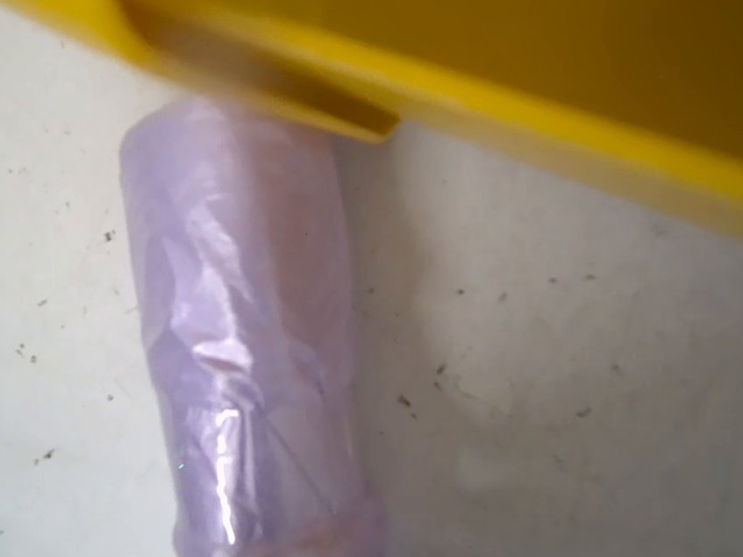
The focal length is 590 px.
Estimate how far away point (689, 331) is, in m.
0.09
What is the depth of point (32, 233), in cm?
13.7
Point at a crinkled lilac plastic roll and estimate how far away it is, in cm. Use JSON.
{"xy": [230, 178], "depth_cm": 8.8}
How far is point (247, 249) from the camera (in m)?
0.09
